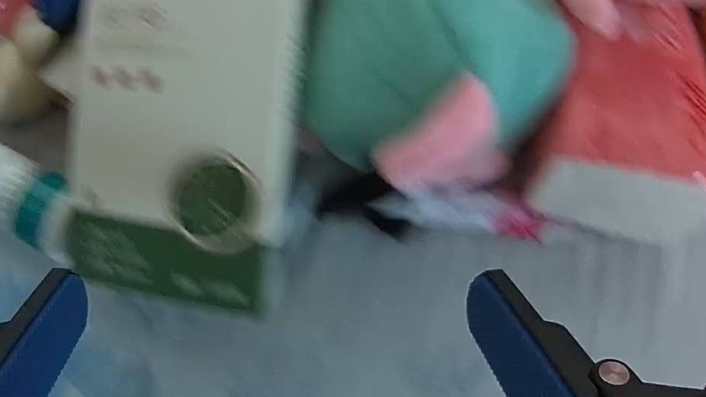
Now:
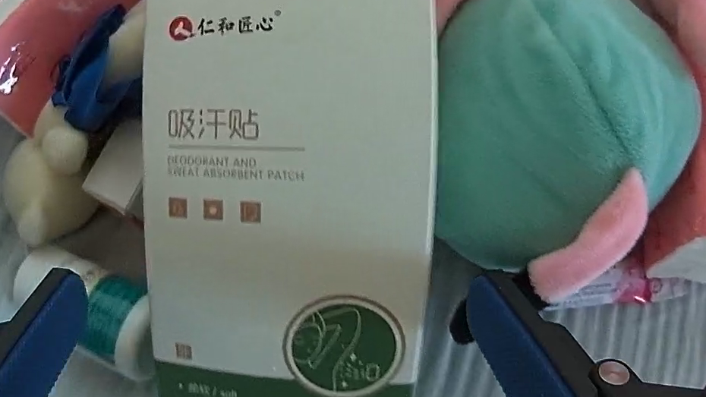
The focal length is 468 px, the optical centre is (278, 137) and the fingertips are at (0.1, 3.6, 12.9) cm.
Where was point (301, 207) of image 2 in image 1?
[189, 81]
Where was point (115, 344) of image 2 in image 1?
[43, 226]
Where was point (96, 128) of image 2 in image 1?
[62, 28]
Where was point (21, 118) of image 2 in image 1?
[2, 19]
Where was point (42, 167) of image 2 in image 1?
[13, 54]
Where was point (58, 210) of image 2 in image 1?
[20, 91]
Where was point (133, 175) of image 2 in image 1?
[77, 61]
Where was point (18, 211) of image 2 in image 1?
out of view
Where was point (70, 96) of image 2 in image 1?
[41, 3]
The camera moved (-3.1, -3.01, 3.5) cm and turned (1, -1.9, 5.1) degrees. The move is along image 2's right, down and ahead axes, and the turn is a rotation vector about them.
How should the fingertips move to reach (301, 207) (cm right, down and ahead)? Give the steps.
Match in image 1: (189, 81)
Lens distortion: small
Corrected for the turn = (189, 81) rotated by (-1, 1.9, -5.1) degrees = (201, 97)
Parallax in y = 97 − 207 = -110 px
Pixels from centre = 97 − 137 = -40 px
Depth = (focal length × move down − pixels from centre × move ahead) / parallax = (468 × (-3.01) − (-40) × 3.5) / (-110) = (-1408.68 − (-140)) / (-110) = -1268.68 / (-110) = 11.5 cm
Right of the camera = (x − centre x) × depth / focal length = (301 − 278) × 11.5 / 468 = 0.6 cm
Down from the camera = (y − centre y) × depth / focal length = (207 − 137) × 11.5 / 468 = 1.7 cm
From the fingertips = (right, down, depth) − fingertips = (0.6, 1.7, 11.5) − (0.1, 3.6, 12.9) = (0.5, -1.9, -1.4) cm
If I closed now, would that point be between the fingertips? no
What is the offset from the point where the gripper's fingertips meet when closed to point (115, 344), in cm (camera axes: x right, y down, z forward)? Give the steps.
Match in image 1: (43, 226)
Lens distortion: too large to triangulate
Estimated depth ≈ 13.7 cm
Right of the camera ≈ -5.4 cm
Down from the camera ≈ 6.8 cm
From the fingertips = (right, down, depth) − fingertips = (-5.4, 6.8, 13.7) − (0.1, 3.6, 12.9) = (-5.5, 3.2, 0.8) cm
If I closed now, would that point be between the fingertips? no
